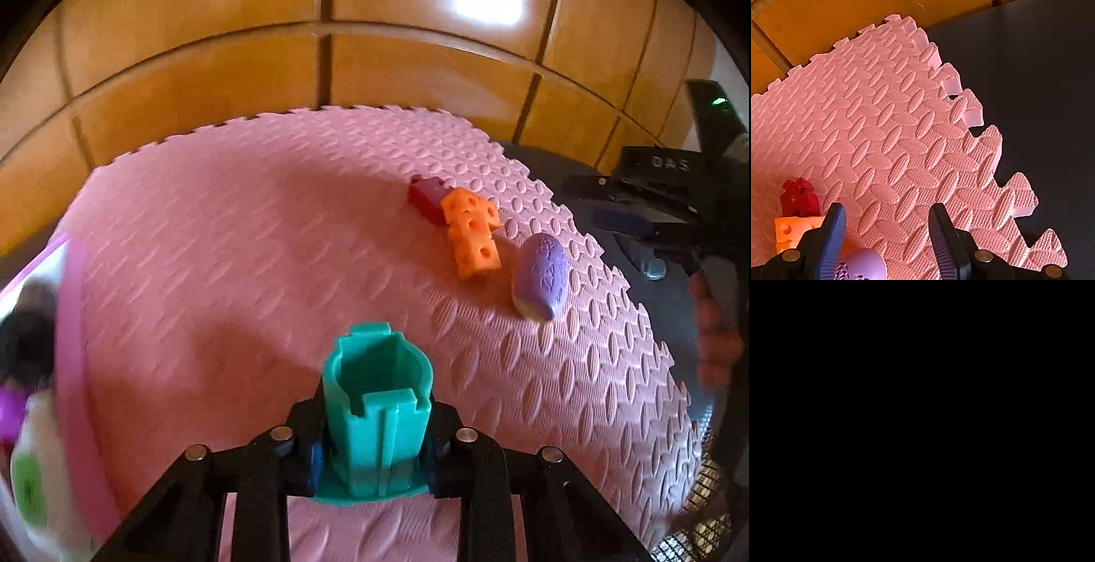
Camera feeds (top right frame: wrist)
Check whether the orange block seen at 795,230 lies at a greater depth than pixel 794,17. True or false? false
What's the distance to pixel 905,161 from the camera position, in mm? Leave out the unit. 194
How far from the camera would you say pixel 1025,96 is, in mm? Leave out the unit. 203
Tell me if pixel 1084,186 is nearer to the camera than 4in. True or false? false
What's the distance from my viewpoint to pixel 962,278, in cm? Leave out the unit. 7.0
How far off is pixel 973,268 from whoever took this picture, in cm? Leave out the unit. 7.5
